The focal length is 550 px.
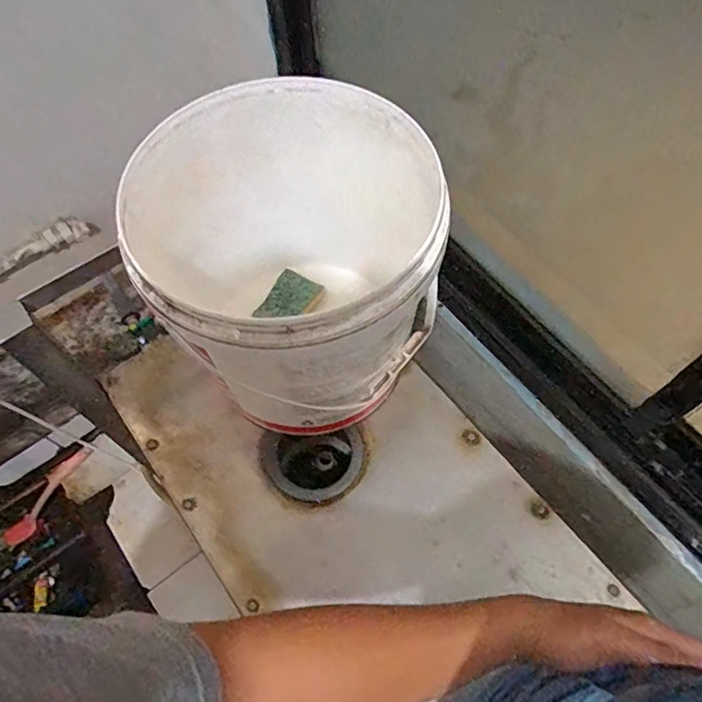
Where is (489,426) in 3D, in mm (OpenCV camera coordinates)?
(218, 120, 862)

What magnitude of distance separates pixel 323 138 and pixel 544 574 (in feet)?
1.877

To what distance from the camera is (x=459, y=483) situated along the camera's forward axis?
68.2 centimetres

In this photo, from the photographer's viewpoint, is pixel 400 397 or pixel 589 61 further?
pixel 400 397

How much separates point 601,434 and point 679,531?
0.145 metres

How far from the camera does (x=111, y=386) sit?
748 millimetres

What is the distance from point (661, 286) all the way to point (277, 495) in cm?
48.6

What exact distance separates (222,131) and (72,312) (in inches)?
27.51

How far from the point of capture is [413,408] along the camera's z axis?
730mm

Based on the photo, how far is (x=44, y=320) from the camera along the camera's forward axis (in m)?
1.109

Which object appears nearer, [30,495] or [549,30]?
[549,30]

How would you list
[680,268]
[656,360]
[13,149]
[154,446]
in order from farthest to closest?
1. [13,149]
2. [154,446]
3. [656,360]
4. [680,268]

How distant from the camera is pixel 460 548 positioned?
0.646 m

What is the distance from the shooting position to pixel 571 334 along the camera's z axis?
2.163 ft

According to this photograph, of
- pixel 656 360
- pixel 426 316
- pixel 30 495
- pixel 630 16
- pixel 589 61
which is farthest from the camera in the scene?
pixel 30 495

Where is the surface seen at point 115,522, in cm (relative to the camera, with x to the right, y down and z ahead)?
(-59.8, 43.4, 137.5)

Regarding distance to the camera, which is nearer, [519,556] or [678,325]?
[678,325]

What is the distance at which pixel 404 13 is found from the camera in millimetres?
737

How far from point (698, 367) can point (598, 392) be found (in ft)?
0.460

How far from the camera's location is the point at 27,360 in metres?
1.133

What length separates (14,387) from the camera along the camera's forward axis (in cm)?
113.3

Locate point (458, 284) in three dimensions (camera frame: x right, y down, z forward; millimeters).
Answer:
(148, -92, 754)

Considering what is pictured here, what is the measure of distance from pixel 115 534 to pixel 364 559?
3.237ft
